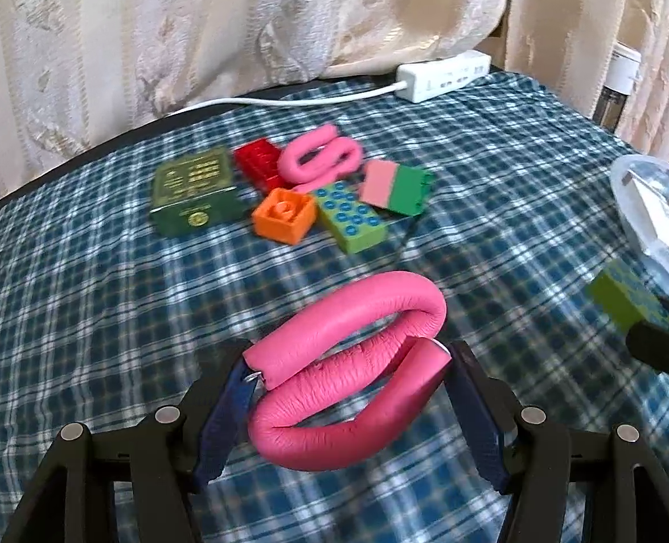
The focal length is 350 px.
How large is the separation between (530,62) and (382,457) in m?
0.68

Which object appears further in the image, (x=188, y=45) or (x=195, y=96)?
(x=195, y=96)

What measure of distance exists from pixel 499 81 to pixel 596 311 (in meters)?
0.41

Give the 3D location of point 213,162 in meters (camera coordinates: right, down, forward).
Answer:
(-0.097, -0.086, 0.258)

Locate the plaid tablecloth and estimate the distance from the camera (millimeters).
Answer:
(64, 300), 213 millimeters

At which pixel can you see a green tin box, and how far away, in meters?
(195, 189), 0.236 meters

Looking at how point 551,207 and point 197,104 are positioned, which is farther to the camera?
point 197,104

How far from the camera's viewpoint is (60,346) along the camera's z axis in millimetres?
187

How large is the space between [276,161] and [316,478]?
22.7cm

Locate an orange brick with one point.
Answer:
[286,215]

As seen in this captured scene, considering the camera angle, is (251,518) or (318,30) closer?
(251,518)

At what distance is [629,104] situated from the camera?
1.946 feet

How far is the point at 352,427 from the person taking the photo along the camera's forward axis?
9.9cm

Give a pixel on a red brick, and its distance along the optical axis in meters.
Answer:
[260,158], 0.277 meters

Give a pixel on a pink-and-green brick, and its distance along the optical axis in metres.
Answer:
[397,181], 0.227 metres

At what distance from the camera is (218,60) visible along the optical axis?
34.3cm

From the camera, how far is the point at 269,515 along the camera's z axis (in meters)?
0.13

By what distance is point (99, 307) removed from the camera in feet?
0.68

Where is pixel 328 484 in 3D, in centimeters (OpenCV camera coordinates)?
(-0.4, 9.9, 14.1)

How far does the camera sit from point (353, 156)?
28.2 centimetres

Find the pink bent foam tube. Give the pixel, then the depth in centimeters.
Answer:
[348, 380], 11.0 centimeters

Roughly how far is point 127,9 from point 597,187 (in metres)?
0.54

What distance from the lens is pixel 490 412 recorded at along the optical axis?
0.254 ft
